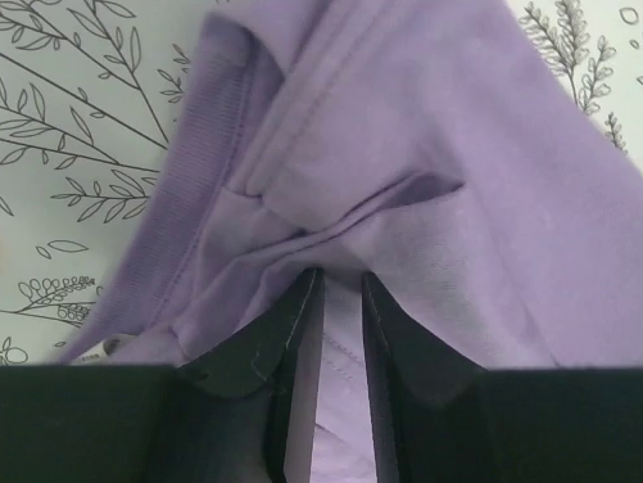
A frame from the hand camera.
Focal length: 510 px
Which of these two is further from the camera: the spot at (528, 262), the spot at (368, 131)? the spot at (528, 262)
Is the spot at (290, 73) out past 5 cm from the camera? yes
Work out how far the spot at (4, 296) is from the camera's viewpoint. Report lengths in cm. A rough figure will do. approximately 14 cm
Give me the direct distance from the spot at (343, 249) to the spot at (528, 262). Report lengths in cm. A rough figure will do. approximately 7 cm
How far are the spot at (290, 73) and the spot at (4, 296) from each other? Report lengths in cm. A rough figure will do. approximately 10 cm
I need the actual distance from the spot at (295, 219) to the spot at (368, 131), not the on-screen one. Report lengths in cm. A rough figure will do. approximately 3 cm
